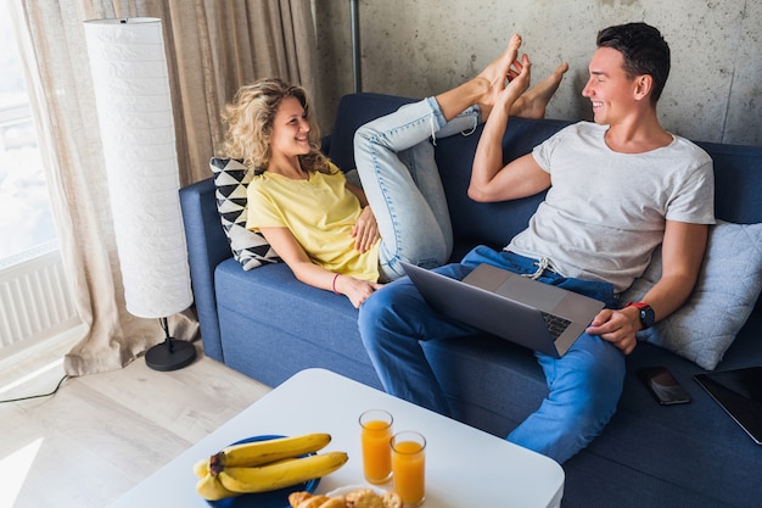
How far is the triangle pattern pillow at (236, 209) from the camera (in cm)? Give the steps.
Edges: (223, 157), (259, 267)
Physical size across the line of sight: about 37.6 cm
Size in pixels = sqrt((259 - 223)^2 + (267 - 157)^2) = 116 px
Focal length: about 720 px
Distance = focal length * physical size / size in pixels = 720 * 37.6 / 116 = 233.4 cm
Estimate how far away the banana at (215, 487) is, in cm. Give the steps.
Edges: (206, 475), (232, 497)
Physical size across the line of sight: about 6.1 cm
Size in pixels = sqrt((232 - 206)^2 + (497 - 475)^2) = 34 px
Distance = focal length * physical size / size in pixels = 720 * 6.1 / 34 = 129.2 cm
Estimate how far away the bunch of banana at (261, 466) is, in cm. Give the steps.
Edges: (197, 482), (347, 455)
Physical size across the line of sight: about 28.2 cm
Size in pixels = sqrt((347 - 197)^2 + (482 - 455)^2) = 152 px
Distance = focal length * physical size / size in pixels = 720 * 28.2 / 152 = 133.6 cm
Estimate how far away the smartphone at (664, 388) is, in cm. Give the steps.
Edges: (638, 370), (690, 401)
Physical size across the line of sight: about 14.6 cm
Size in pixels = sqrt((690 - 638)^2 + (401 - 370)^2) = 61 px
Distance = focal length * physical size / size in pixels = 720 * 14.6 / 61 = 172.3 cm
